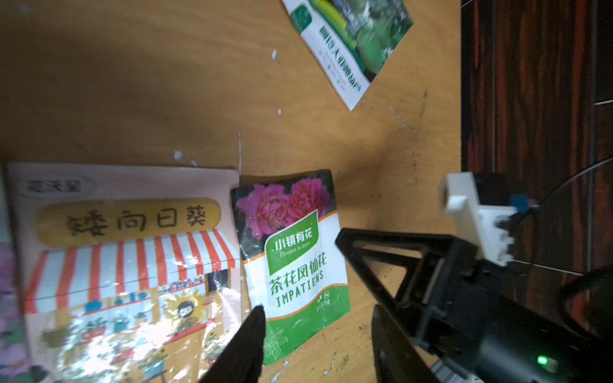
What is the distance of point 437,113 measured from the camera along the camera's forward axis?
1.118 ft

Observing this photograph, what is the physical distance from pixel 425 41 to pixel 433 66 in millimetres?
36

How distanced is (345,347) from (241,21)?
0.306 metres

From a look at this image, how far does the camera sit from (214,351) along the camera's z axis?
161mm

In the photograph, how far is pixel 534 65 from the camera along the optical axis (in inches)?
13.71

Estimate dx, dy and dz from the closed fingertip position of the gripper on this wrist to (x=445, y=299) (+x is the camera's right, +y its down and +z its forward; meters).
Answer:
(0.080, 0.009, 0.034)

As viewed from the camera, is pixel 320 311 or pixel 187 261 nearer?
pixel 187 261

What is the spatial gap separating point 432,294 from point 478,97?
0.436 m

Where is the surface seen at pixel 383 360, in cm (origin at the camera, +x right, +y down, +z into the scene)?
(2.4, 5.4, 7.4)

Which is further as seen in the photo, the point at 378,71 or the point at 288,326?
the point at 378,71

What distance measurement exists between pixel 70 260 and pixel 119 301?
3.3 cm

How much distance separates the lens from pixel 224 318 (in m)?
0.165

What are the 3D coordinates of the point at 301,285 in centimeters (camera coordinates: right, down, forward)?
(-1.1, 8.2, 20.3)

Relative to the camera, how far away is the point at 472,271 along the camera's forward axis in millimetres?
137

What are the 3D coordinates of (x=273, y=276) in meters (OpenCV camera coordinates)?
(-0.034, 0.068, 0.186)

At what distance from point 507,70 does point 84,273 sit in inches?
23.01

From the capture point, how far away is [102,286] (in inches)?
4.91

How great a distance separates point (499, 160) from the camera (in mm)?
391

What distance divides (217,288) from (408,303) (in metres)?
0.134

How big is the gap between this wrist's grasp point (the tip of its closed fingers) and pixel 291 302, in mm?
112

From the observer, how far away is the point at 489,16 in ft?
1.275

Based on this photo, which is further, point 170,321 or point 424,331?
point 170,321

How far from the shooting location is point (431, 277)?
0.137 m

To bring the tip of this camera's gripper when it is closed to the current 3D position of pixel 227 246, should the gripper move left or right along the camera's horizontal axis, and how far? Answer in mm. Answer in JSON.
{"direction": "left", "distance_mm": 66}

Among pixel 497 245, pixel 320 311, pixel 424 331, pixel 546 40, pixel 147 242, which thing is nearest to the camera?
pixel 424 331

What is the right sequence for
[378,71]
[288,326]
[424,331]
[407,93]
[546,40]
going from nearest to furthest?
[424,331] < [288,326] < [378,71] < [407,93] < [546,40]

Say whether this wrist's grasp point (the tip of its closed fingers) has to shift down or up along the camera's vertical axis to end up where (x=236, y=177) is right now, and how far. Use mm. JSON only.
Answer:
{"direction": "up", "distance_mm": 62}
